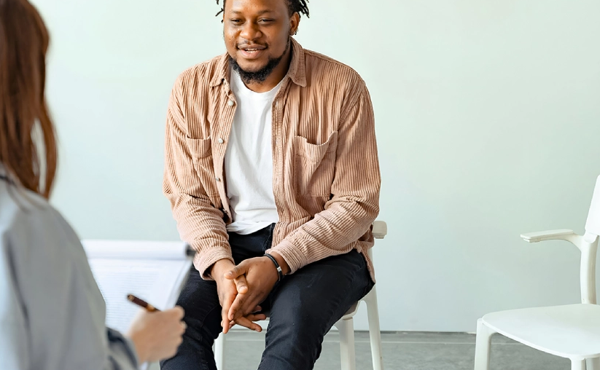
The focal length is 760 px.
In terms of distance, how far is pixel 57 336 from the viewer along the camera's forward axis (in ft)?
2.90

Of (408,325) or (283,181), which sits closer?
(283,181)

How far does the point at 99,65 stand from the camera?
2.78m

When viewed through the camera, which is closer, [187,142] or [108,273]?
[108,273]

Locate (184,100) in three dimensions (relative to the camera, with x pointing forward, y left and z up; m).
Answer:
(2.06, 0.32, 0.23)

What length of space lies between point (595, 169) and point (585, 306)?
911 mm

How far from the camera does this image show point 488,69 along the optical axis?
2754 millimetres

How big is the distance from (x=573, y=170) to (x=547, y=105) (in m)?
0.26

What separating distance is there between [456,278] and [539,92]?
750mm

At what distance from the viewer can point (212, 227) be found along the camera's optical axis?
1947mm

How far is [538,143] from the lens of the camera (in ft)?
9.20

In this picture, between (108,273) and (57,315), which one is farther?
(108,273)

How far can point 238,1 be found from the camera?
196 cm

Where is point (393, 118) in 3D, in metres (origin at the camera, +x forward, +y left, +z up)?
(2.81, -0.34, 0.24)

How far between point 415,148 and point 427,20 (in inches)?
18.2

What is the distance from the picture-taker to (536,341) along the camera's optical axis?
5.86 ft

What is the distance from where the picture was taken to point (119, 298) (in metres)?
1.19

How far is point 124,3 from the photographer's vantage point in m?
2.73

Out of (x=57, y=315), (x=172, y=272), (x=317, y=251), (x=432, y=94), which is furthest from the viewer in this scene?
(x=432, y=94)

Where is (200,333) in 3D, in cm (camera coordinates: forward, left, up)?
(178, 23, -35)

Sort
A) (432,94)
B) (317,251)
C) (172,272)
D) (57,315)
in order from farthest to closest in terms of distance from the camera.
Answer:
(432,94)
(317,251)
(172,272)
(57,315)

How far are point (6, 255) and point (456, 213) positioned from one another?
222cm

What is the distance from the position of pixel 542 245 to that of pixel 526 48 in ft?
2.38
